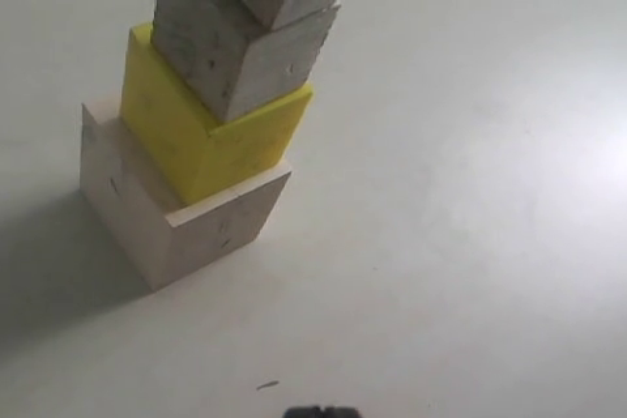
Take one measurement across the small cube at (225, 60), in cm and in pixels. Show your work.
Physical span: about 6.2 cm
Edge pixels: (165, 58), (312, 64)
Span in pixels = sqrt((312 - 165)^2 + (64 - 58)^2) = 147 px
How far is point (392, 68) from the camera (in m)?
0.530
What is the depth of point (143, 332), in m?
0.366
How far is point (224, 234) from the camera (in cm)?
36.8
